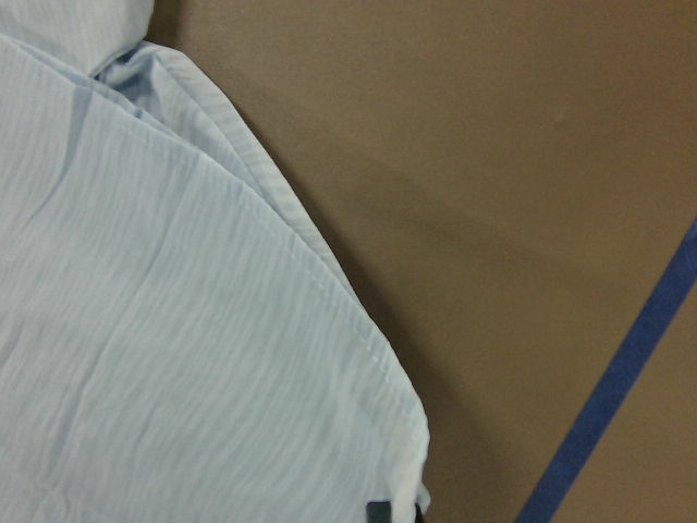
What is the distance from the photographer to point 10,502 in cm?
23.2

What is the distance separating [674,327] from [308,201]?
0.137 m

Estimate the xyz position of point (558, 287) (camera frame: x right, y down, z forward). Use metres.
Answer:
(0.074, 0.010, 0.178)

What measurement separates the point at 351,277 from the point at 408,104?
68 millimetres

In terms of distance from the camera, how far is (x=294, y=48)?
0.644ft

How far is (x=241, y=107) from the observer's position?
0.662 ft

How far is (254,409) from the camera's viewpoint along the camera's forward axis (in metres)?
0.192

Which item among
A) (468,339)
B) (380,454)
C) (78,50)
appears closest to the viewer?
(380,454)

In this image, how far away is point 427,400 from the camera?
0.189 metres

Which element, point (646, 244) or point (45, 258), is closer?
point (646, 244)

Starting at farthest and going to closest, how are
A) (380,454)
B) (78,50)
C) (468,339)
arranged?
(78,50)
(468,339)
(380,454)

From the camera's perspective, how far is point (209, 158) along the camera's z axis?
19.9 cm

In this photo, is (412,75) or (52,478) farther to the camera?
(52,478)

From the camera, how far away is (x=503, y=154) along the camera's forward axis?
0.594 feet

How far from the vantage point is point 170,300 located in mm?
207

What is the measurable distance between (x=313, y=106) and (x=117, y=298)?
0.115 metres

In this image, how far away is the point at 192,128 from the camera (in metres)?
0.202

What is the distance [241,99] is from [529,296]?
0.134 metres

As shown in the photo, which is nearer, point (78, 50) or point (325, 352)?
point (325, 352)

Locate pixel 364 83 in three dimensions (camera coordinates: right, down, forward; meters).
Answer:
(0.005, -0.067, 0.191)

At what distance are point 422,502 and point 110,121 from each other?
19.0 centimetres

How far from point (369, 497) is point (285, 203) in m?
0.109

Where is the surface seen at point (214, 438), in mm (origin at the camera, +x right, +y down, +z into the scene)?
(-53, 70, 197)
